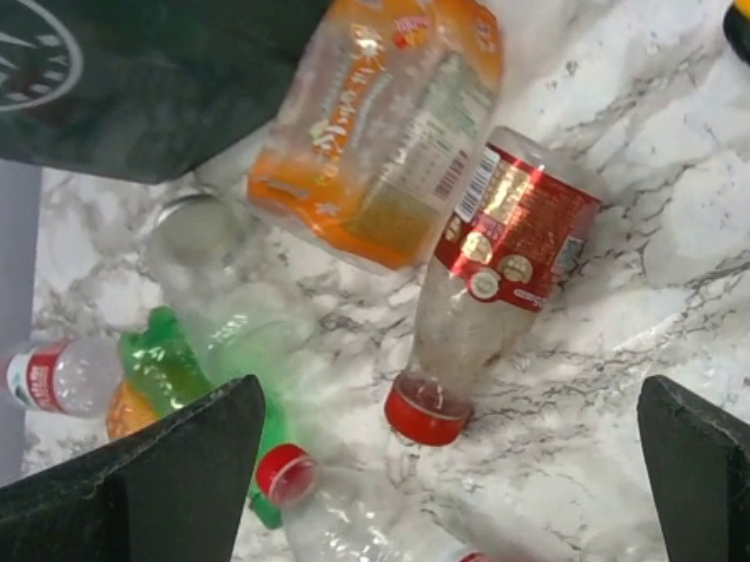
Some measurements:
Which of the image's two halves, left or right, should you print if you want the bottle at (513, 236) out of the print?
Left

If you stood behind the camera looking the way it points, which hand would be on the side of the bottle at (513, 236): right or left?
Right

